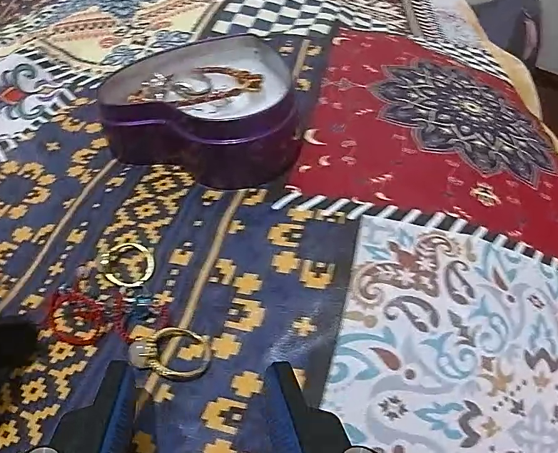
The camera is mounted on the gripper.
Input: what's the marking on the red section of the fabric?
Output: It has a big dark mandala-style flower motif on it.
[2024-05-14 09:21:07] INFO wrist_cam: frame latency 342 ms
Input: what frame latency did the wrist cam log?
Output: The wrist cam logged a frame latency of 342 ms.
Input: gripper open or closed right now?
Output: Open
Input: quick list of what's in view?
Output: Heart-shaped purple tin, gold-colored rings or bangles, red beaded jewelry, patchwork-print cloth, gripper fingers
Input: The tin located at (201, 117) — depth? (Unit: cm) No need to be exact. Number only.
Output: 17
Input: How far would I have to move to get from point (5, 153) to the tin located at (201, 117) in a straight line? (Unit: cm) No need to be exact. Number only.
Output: 12
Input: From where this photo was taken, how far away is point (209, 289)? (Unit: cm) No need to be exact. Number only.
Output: 15
